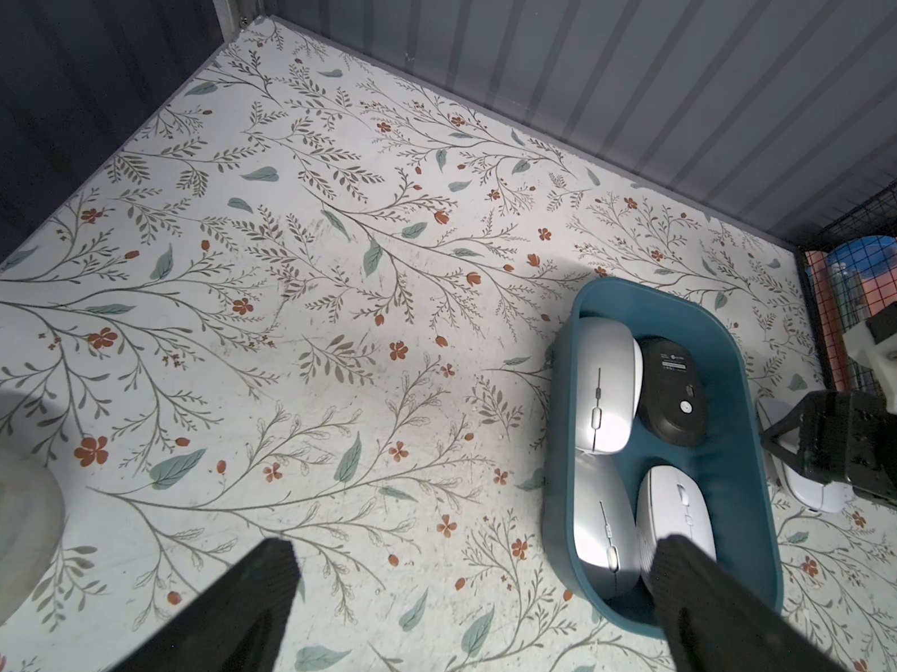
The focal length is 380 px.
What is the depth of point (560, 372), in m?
0.32
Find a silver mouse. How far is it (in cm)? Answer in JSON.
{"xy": [603, 522], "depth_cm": 28.4}
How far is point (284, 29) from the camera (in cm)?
44.9
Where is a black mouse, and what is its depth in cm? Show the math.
Location: (671, 409)
Endpoints: (672, 341), (672, 443)
Span in the image = 443 − 341 = 102 px
Actual span ≈ 9.1 cm
Depth = focal length × actual span ÷ span in the image = 380 × 9.1 ÷ 102 = 33.9 cm
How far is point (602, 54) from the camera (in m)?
0.44
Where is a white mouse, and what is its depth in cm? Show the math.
Location: (611, 359)
Endpoints: (606, 453), (611, 320)
Span in the image = √((611 − 606)² + (453 − 320)²) = 133 px
Actual span ≈ 10.4 cm
Depth = focal length × actual span ÷ span in the image = 380 × 10.4 ÷ 133 = 29.7 cm
